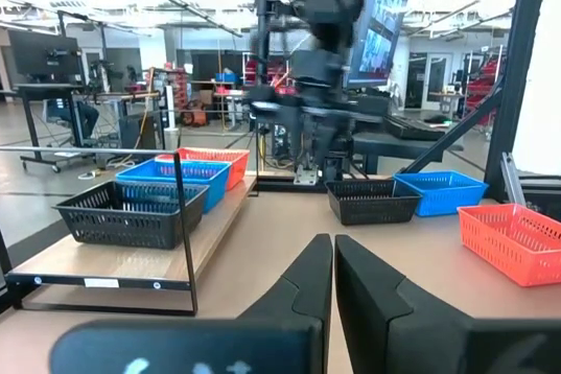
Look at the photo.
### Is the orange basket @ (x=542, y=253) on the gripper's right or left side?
right

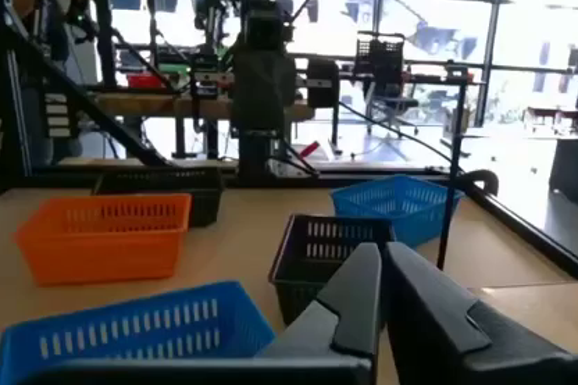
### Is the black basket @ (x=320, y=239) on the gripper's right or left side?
left

